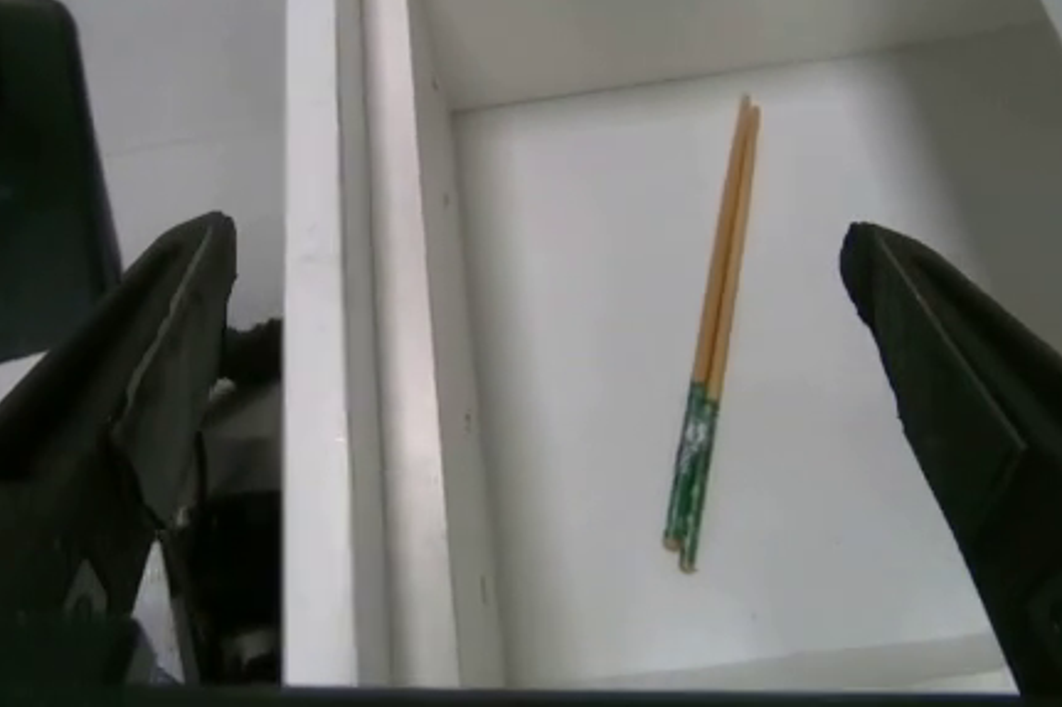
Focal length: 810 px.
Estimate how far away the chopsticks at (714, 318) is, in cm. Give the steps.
Actual size ≈ 22.8 cm
Edges: (677, 558), (749, 98)
Size in the image = √((749 - 677)² + (558 - 98)²) = 466 px
Depth = focal length · actual size / size in the image = 810 · 22.8 / 466 = 39.6 cm
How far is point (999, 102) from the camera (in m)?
0.403
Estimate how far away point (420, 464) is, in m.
0.243
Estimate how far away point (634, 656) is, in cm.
32.3
